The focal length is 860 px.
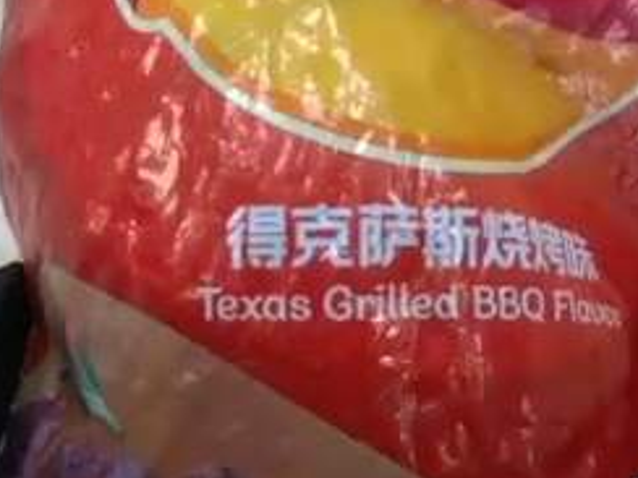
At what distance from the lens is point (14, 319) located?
106 mm

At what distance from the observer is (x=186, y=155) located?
92 mm

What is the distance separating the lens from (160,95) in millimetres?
94

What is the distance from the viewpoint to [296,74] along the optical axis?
0.092 metres

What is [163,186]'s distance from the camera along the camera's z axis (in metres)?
0.092

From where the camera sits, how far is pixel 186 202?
0.298 ft

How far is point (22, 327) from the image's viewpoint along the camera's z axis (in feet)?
0.351

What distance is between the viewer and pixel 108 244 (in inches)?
3.66

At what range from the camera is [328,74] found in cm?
9.2
